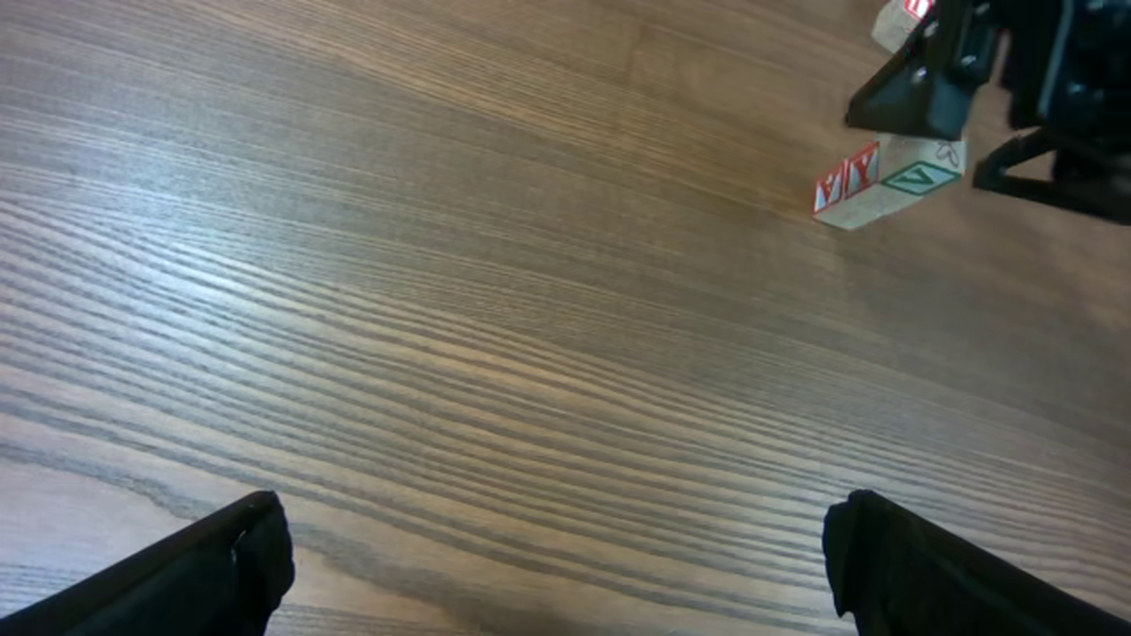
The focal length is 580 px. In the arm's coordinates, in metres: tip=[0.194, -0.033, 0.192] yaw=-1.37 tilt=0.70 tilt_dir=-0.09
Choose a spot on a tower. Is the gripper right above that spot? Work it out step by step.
Tower: at (893, 177)
Going straight down, the gripper lands at: (467, 466)
Error right in the picture ≈ 0.217 m
Error up in the picture ≈ 0.157 m
Picture right, in the arm's axes = (cos(yaw), sin(yaw)) = (cos(-1.37), sin(-1.37)) = (0.199, -0.980)
Picture up, in the arm's axes = (-sin(yaw), cos(yaw)) = (0.980, 0.199)
Move = error right × picture right + error up × picture up = 0.217 × (0.199, -0.980) + 0.157 × (0.980, 0.199) = (0.197, -0.181) m
Goal = tip + move = (0.194, -0.033) + (0.197, -0.181) = (0.391, -0.214) m
Length of the move = √(0.197² + (-0.181)²) = 0.268 m
Lined up (within 0.02 m)? 0.268 ≥ 0.02, so no
